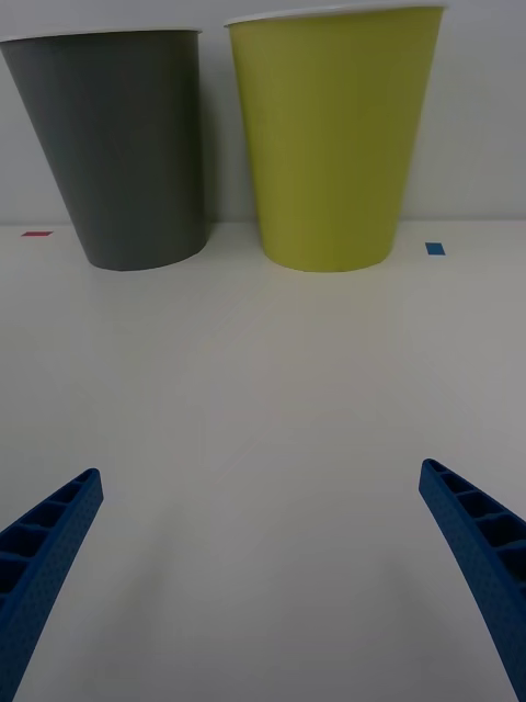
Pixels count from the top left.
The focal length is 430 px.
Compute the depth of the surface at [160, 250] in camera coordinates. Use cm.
50.6 cm
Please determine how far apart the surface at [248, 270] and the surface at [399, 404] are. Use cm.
26.0 cm
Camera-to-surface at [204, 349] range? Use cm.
36.4 cm
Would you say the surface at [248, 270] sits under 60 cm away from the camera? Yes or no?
Yes
